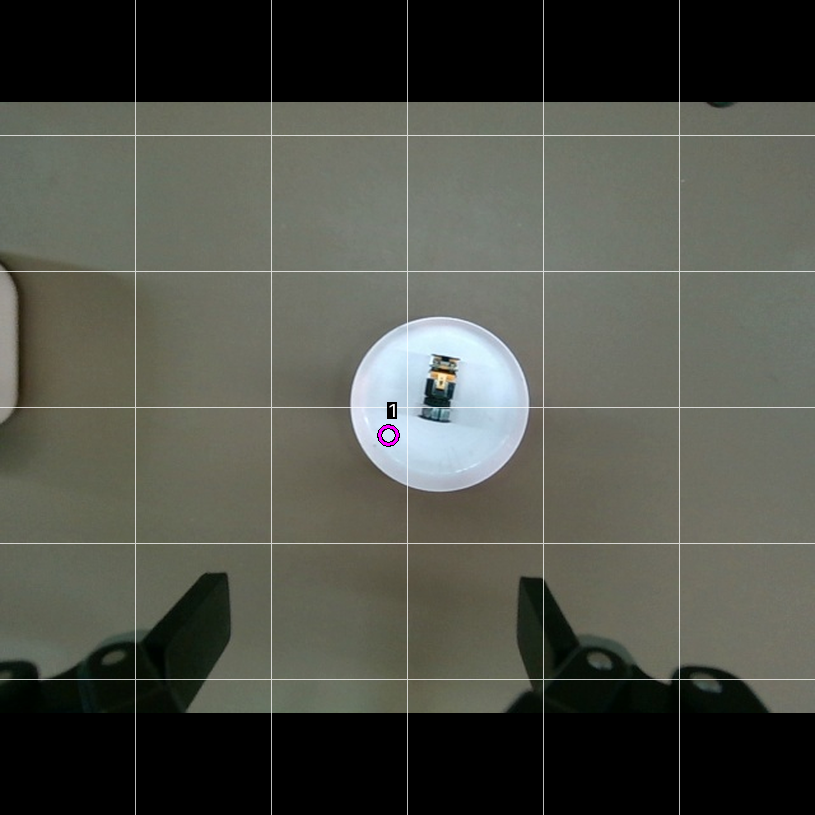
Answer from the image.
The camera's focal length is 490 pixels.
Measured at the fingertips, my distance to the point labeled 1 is 376mm.
